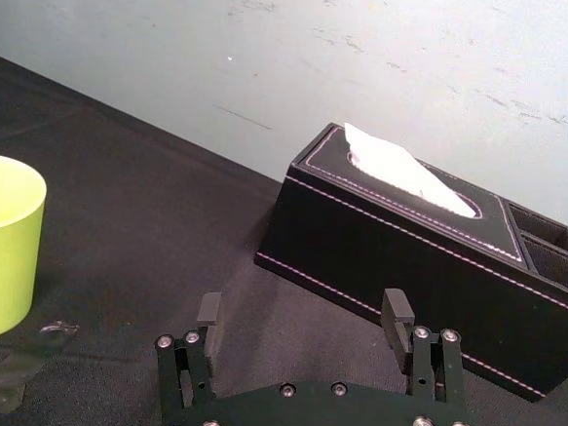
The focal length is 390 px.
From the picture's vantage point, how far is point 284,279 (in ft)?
1.024

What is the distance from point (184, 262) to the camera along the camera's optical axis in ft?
0.957

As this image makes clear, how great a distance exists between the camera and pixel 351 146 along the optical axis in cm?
29.9

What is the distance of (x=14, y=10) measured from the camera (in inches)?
29.97

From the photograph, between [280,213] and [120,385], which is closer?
[120,385]

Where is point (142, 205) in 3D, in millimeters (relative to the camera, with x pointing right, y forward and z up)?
(-123, 332, 7)

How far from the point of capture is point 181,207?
0.347m

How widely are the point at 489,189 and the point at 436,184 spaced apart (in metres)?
0.381

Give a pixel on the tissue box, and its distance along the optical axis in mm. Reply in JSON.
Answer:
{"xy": [421, 259], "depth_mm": 263}

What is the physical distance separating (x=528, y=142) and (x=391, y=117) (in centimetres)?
20.3

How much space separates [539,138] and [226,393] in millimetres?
576

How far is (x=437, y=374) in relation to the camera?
146mm

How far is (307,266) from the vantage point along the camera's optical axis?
11.78 inches

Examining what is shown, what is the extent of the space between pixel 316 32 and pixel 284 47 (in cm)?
5.6

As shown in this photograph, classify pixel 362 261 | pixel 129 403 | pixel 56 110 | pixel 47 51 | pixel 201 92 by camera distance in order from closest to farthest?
1. pixel 129 403
2. pixel 362 261
3. pixel 56 110
4. pixel 201 92
5. pixel 47 51

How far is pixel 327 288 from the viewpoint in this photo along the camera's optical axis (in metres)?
0.301

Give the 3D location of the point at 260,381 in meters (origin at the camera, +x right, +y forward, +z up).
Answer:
(-0.014, 0.231, -0.102)

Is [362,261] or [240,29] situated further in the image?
[240,29]
